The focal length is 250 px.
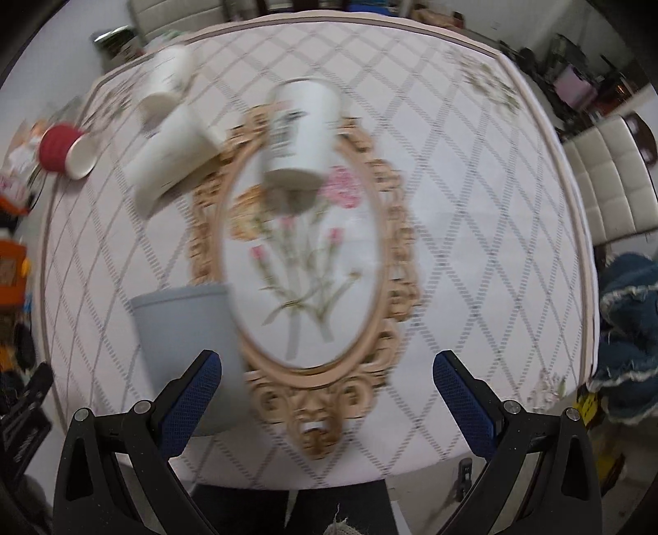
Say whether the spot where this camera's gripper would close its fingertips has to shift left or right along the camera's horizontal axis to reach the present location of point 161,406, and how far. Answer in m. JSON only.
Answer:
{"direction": "left", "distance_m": 0.058}

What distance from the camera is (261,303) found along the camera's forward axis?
0.212 metres

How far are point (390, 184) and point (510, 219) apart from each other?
15.6 centimetres

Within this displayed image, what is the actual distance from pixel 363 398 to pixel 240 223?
19.3 cm

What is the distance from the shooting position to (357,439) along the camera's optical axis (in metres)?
0.204

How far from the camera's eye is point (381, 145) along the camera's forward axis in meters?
0.233

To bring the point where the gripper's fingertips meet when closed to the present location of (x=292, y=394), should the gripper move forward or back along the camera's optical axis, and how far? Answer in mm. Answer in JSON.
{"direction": "forward", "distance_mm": 77}

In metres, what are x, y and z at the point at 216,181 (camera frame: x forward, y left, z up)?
(0.220, 0.110, 0.097)

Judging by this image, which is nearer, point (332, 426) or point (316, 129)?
point (316, 129)

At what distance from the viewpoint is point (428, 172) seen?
0.764ft

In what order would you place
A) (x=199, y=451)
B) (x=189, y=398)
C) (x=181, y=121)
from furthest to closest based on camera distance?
(x=199, y=451) > (x=181, y=121) > (x=189, y=398)

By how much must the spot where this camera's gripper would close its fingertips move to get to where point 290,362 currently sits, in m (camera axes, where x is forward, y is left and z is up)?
(0.079, 0.032, -0.035)

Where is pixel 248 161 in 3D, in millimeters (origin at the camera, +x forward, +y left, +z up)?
(224, 78, 117)

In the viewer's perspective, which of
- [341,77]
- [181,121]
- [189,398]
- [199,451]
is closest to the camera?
[189,398]

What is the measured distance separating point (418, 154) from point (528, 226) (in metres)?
0.167

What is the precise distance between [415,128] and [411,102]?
45 millimetres

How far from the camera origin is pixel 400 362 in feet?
0.700

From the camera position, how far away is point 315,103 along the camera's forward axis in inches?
6.55

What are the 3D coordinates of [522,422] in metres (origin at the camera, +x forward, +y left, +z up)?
(0.053, -0.062, -0.045)

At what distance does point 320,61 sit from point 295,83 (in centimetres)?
14.9

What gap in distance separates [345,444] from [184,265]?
0.227 metres

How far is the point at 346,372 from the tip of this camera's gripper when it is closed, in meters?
0.093

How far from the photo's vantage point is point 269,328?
210 millimetres

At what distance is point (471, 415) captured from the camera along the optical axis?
7.1 centimetres

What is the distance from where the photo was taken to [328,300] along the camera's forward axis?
8.47 inches

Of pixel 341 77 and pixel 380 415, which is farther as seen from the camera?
pixel 341 77

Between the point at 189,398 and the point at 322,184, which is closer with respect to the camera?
the point at 189,398
